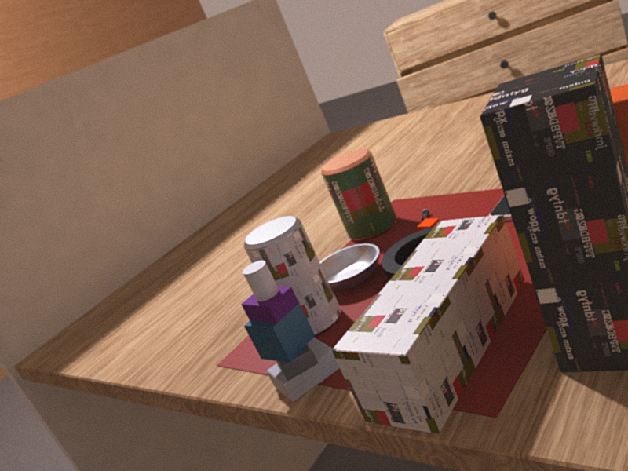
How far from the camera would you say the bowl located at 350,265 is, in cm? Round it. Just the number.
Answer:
76
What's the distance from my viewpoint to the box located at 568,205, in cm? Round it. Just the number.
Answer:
38
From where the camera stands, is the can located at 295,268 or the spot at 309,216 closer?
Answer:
can located at 295,268
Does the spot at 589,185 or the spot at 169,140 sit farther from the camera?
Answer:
spot at 169,140
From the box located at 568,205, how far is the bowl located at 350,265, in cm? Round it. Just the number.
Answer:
40
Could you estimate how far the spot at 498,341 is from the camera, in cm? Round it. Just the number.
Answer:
51
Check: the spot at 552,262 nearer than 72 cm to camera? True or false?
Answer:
true
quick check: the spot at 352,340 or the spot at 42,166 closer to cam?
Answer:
spot at 352,340
